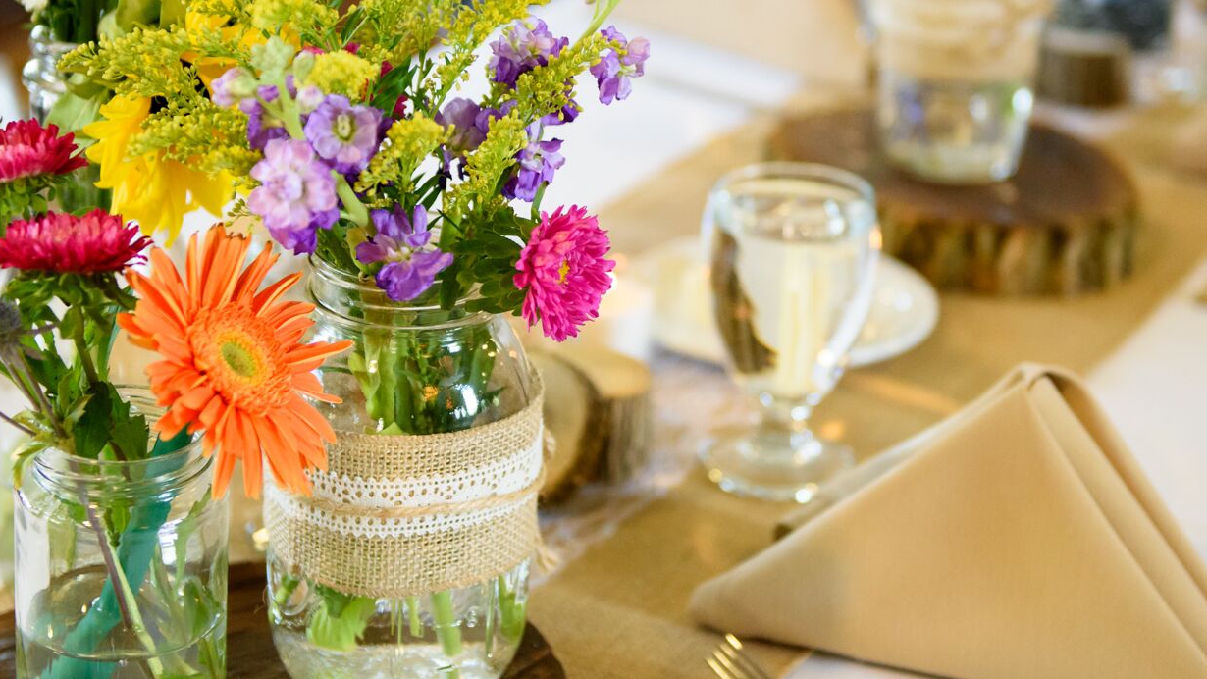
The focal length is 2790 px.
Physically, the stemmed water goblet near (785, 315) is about 6.2 inches in length.
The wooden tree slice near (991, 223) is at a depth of 61.4 inches.
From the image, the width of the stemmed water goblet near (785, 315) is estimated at 2.8 inches.
